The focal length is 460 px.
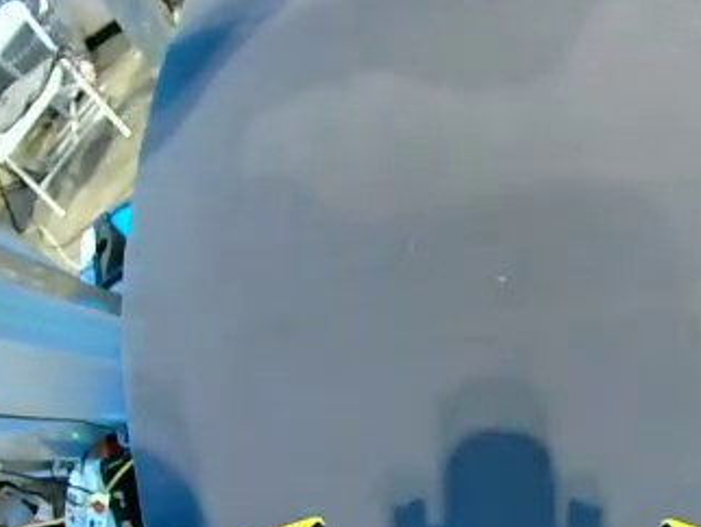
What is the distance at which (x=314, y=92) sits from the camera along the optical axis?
1.230 ft

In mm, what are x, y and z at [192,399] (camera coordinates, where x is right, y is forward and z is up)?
(-122, 318, -92)

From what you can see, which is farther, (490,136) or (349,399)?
(490,136)

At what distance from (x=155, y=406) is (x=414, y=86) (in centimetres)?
31.5

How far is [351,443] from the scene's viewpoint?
270 millimetres

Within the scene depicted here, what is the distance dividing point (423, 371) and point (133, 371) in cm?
24.1

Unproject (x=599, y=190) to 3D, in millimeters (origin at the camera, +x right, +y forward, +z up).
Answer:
(161, 273, 55)

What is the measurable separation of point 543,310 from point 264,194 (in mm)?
222

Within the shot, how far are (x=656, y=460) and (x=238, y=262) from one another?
0.316 m

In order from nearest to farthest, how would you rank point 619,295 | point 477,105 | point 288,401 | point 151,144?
point 619,295 → point 288,401 → point 477,105 → point 151,144

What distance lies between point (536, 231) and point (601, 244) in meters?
0.043

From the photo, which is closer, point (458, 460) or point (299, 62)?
point (458, 460)

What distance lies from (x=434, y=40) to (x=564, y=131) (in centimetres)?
14.4

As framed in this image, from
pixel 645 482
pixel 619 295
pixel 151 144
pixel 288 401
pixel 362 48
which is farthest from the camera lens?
pixel 151 144

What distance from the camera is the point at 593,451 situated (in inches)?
8.72

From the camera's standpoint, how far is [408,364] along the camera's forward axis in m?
0.274

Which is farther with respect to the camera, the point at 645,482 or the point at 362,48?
the point at 362,48

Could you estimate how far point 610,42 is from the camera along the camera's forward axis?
1.028ft

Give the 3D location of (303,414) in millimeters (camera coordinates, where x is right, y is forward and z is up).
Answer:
(-33, 286, -95)

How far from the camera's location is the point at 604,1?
0.333m

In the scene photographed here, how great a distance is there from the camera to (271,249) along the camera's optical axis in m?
0.334

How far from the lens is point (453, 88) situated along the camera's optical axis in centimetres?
33.5

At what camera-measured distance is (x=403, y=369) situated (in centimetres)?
27.4
